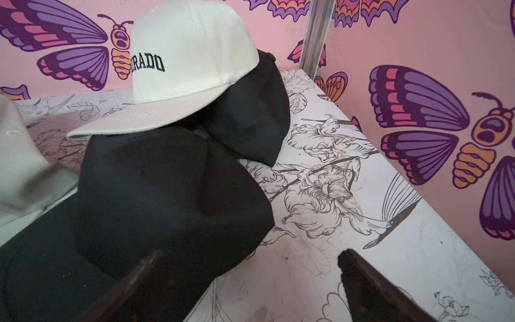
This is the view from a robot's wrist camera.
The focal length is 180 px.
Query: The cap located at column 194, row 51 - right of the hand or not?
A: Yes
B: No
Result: B
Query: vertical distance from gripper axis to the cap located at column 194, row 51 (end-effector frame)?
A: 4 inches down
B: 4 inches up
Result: B
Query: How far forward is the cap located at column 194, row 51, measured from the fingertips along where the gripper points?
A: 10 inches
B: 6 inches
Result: B
